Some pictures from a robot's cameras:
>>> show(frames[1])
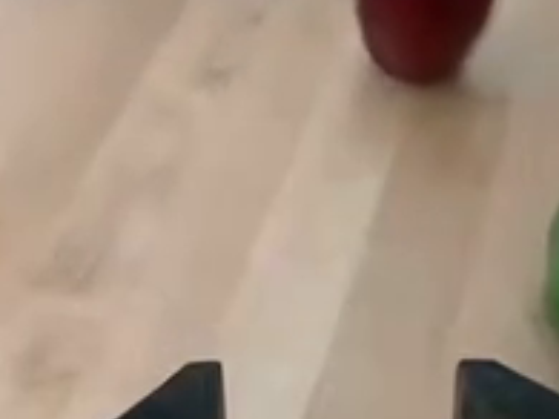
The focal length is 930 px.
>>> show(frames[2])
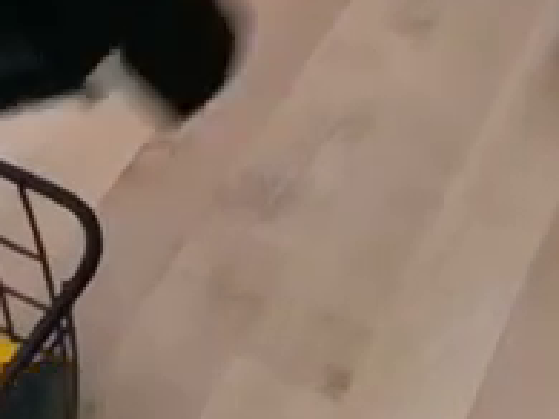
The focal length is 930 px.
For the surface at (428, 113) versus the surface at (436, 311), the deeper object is the surface at (428, 113).
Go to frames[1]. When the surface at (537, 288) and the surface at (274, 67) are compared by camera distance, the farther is the surface at (274, 67).
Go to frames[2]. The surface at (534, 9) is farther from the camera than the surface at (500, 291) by 10.8 cm.
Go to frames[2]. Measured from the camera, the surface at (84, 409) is 36.3 cm away.
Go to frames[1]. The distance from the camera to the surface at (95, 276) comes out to 41.7 cm.
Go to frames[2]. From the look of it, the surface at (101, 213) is 42.4 cm from the camera.
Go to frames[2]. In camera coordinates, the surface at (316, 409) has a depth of 36.3 cm.
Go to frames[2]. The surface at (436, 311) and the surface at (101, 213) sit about 15.6 cm from each other.
